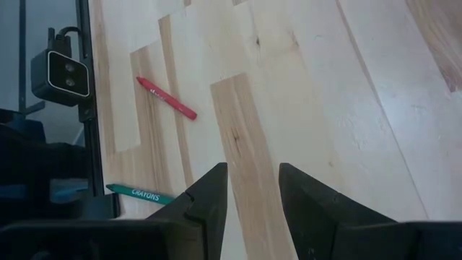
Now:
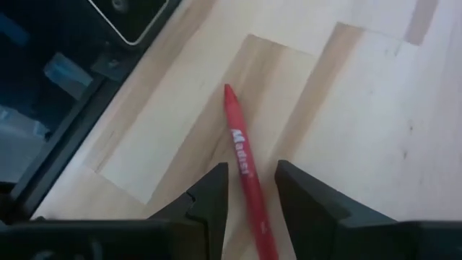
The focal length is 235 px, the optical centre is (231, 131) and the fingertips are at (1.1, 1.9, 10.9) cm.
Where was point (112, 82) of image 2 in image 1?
[92, 119]
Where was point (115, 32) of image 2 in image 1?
[77, 94]
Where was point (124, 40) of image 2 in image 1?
[83, 96]
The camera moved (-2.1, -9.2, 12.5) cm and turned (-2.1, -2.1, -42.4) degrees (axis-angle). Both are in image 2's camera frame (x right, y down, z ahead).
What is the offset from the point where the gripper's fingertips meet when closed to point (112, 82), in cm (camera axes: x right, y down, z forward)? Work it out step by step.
Same point in image 1: (92, 119)
Lens distortion: small
Without the rotation = (92, 119) rotated by (2.1, 2.1, 42.4) degrees = (148, 24)
Shift in y = 24 - 82 = -58 px
Pixels from centre = 24 - 131 = -107 px
Depth = (focal length * move down - pixels from centre * move ahead) / shift = (235 * (-9.2) - (-107) * 12.5) / (-58) = (-2162 - (-1337.5)) / (-58) = -824.5 / (-58) = 14.2 cm
Right of the camera = (x - centre x) * depth / focal length = (112 - 231) * 14.2 / 235 = -7.2 cm
Down from the camera = (y - centre y) * depth / focal length = (82 - 131) * 14.2 / 235 = -3.0 cm
From the fingertips = (right, down, depth) - fingertips = (-7.2, -3.0, 14.2) - (1.1, 1.9, 10.9) = (-8.3, -4.9, 3.3) cm
Between the fingers? no
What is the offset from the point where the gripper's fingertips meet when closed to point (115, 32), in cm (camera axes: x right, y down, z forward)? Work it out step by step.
Same point in image 1: (77, 94)
Lens distortion: small
Without the rotation = (77, 94) rotated by (2.1, 2.1, 42.4) degrees = (154, -4)
Shift in x = 154 - 115 = 39 px
Pixels from centre = 154 - 231 = -77 px
Depth = (focal length * move right - pixels from centre * move ahead) / shift = (235 * (-2.1) - (-77) * 12.5) / 39 = (-493.5 - (-962.5)) / 39 = 469 / 39 = 12.0 cm
Right of the camera = (x - centre x) * depth / focal length = (115 - 231) * 12.0 / 235 = -5.9 cm
Down from the camera = (y - centre y) * depth / focal length = (32 - 131) * 12.0 / 235 = -5.1 cm
From the fingertips = (right, down, depth) - fingertips = (-5.9, -5.1, 12.0) - (1.1, 1.9, 10.9) = (-7.0, -7.0, 1.1) cm
Between the fingers? no
